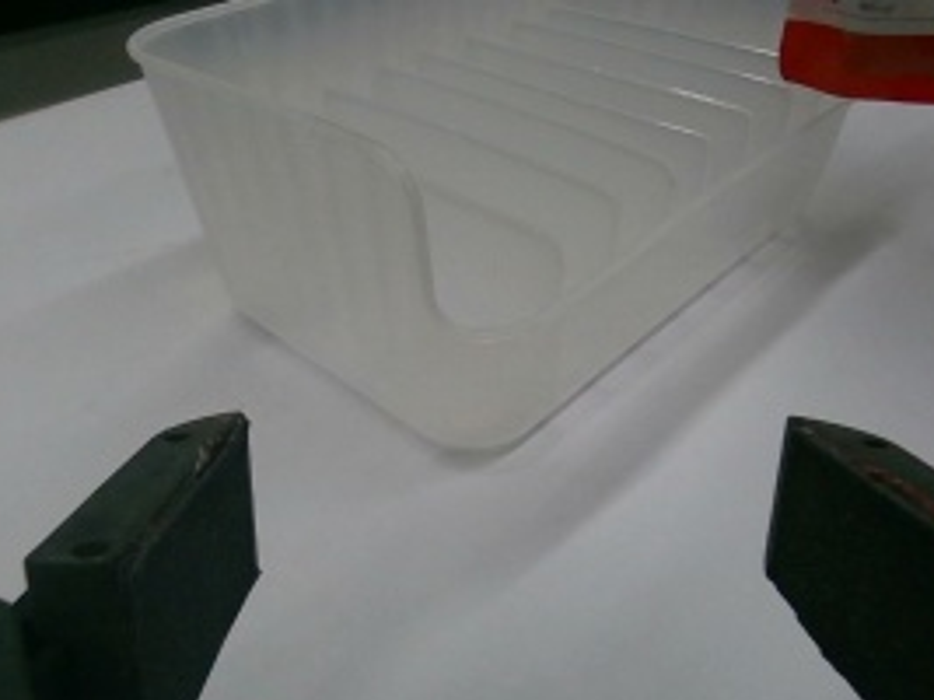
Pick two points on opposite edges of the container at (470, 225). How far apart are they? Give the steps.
Physical size ≈ 20.7 cm
Opposite edges: (204, 225), (778, 225)
Apparent size = 778 - 204 = 574 px
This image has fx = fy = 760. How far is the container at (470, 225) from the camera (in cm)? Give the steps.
Depth = focal length * physical size / apparent size = 760 * 20.7 / 574 = 27.4 cm
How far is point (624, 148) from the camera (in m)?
0.277
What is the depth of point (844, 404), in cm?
23.5
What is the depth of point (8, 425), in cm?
23.4
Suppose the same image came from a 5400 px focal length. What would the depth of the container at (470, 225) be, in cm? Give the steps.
Depth = focal length * physical size / apparent size = 5400 * 20.7 / 574 = 194.7 cm
